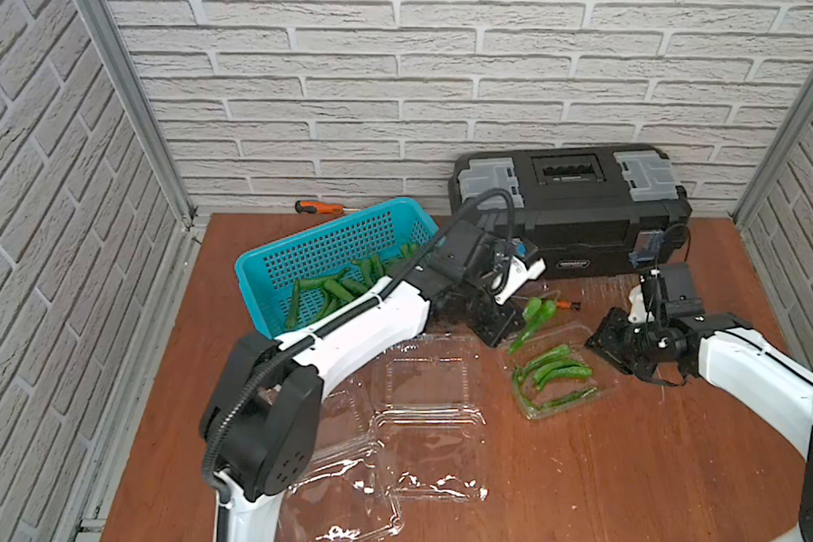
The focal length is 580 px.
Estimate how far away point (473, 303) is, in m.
0.768
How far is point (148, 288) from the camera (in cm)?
114.1
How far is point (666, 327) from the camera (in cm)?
69.9
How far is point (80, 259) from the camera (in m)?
0.903
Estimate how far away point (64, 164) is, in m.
0.867
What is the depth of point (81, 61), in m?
0.907
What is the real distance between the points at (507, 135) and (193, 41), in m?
0.580
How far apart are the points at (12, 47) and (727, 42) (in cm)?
106.6
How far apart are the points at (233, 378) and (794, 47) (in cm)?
102.6
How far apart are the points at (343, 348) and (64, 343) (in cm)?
56.0
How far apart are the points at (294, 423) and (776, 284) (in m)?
1.045
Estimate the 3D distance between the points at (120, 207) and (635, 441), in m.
0.957
